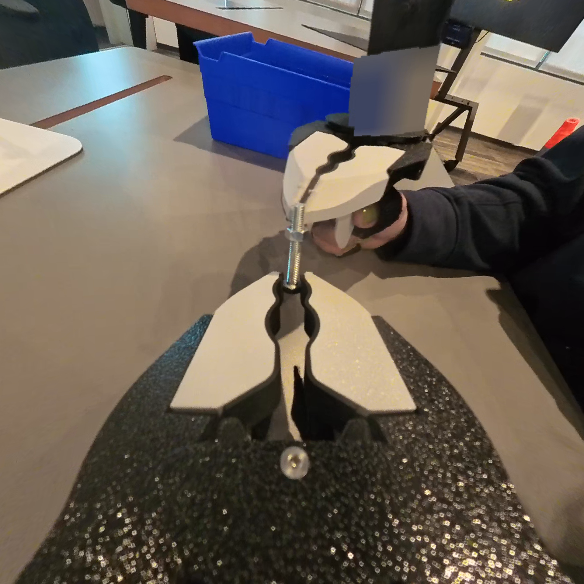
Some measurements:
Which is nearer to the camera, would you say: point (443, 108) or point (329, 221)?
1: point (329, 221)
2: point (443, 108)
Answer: 1
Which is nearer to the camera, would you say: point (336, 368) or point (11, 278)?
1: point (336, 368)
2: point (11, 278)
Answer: 1
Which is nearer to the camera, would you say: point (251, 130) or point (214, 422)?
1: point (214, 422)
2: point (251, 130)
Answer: 1
